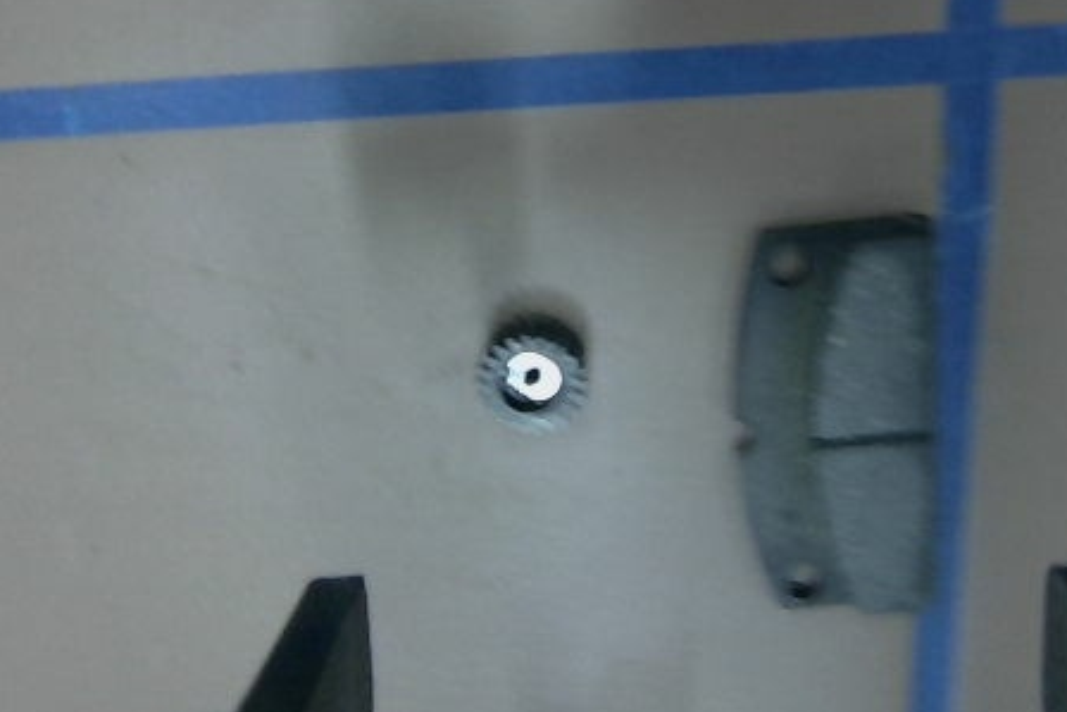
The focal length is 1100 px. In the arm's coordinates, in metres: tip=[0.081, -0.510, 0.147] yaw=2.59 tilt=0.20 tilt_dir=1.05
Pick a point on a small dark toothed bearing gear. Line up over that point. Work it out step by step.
Small dark toothed bearing gear: pixel (537, 360)
Where the gripper would land: (668, 347)
Error right in the image ≈ -0.028 m
Error up in the image ≈ -0.002 m
Image right, in the arm's axes = (cos(yaw), sin(yaw)) = (cos(2.59), sin(2.59)) = (-0.852, 0.524)
Image up, in the arm's axes = (-sin(yaw), cos(yaw)) = (-0.524, -0.852)
Move = error right × image right + error up × image up = -0.028 × (-0.852, 0.524) + (-0.002) × (-0.524, -0.852) = (0.025, -0.013) m
Goal = tip + move = (0.081, -0.510) + (0.025, -0.013) = (0.106, -0.523) m
Length of the move = √(0.025² + (-0.013)²) = 0.028 m
Already lined up (within 0.02 m)? 0.028 ≥ 0.02, so no
